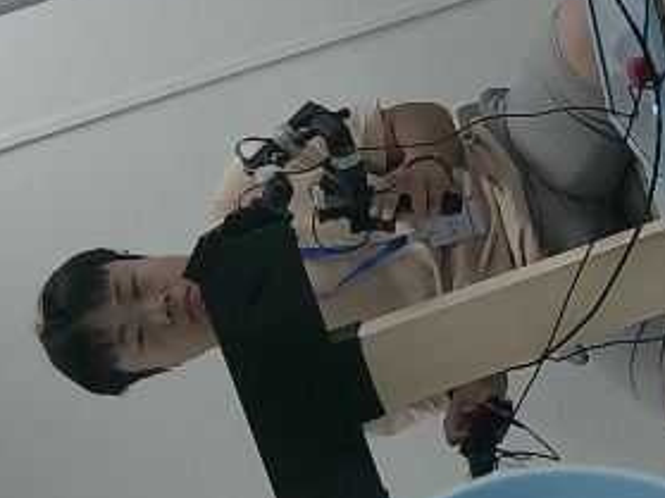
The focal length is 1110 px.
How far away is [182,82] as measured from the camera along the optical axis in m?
2.547

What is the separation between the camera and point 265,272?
1.264 metres

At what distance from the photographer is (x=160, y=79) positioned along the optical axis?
2.555 meters

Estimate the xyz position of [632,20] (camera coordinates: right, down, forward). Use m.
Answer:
(0.285, -0.219, 1.027)

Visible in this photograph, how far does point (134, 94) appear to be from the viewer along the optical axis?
8.395ft

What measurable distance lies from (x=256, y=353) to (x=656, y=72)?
0.549m

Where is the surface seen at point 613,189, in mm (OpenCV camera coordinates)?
(404, -86, 1564)

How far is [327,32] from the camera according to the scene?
2.533m

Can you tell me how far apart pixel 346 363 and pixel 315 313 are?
67mm

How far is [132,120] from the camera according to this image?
256.0 centimetres

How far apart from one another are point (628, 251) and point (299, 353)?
0.387m

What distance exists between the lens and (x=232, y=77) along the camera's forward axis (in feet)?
8.354

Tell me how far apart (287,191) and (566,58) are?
398 millimetres

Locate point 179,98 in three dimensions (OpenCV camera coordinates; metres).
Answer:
(-0.337, -0.337, 2.552)

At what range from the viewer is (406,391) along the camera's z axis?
1.287 m

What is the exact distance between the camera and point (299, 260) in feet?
4.158
